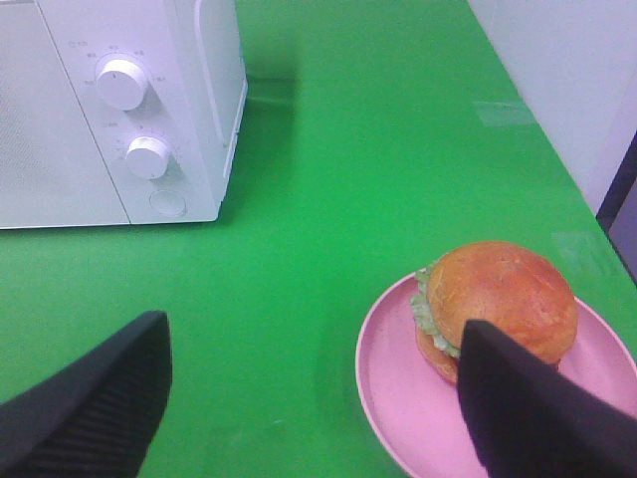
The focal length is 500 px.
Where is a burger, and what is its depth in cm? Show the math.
Location: (498, 303)
Edge pixels: (414, 322), (573, 293)
Apparent size = √((573 − 414)² + (322 − 293)²) = 162 px
Real size ≈ 10.9 cm
Distance = focal length × real size ÷ apparent size = 500 × 10.9 ÷ 162 = 33.6 cm
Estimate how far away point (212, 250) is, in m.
0.505
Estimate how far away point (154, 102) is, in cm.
42.2
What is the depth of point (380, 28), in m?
0.854
